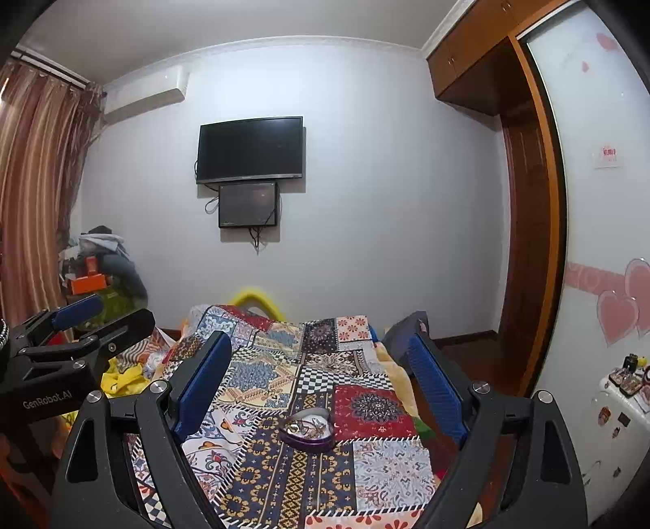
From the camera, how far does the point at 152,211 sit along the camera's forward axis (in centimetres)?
156.4

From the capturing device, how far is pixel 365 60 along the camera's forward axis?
1.45 meters

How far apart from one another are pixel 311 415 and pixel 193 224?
61.92 inches

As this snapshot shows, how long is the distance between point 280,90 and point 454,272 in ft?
6.19

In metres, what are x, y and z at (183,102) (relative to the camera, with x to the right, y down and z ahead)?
(-1.043, -1.308, 1.439)

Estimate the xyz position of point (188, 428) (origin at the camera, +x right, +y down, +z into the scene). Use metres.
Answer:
(-0.048, 0.059, 0.071)

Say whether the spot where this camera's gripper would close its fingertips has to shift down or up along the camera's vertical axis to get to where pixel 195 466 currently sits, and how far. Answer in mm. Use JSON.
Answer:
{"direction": "down", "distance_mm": 264}

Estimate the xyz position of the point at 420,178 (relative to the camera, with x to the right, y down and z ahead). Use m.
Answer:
(0.745, -0.658, 1.616)

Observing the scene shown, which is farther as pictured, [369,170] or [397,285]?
[397,285]

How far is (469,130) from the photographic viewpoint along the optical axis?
5.131 feet

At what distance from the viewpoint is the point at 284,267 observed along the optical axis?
1.67 m

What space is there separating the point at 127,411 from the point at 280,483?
331 mm

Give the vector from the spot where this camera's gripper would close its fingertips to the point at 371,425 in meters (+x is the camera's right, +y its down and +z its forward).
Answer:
(0.102, 0.253, 0.269)

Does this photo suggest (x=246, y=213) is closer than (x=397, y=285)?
Yes

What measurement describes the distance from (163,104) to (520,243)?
3.09m

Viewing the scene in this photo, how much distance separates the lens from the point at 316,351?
90.1 cm

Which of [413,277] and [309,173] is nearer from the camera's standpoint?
[309,173]

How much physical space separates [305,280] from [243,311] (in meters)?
0.70

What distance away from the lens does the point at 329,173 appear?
1590 millimetres

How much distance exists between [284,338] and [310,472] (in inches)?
27.33

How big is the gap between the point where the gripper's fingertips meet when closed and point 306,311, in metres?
1.62

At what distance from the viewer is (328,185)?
1603 mm

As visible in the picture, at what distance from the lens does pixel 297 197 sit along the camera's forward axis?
1607 millimetres

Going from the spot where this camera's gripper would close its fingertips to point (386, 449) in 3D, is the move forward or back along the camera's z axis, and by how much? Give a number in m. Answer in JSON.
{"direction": "forward", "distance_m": 0.189}

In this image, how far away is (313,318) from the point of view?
5.696ft
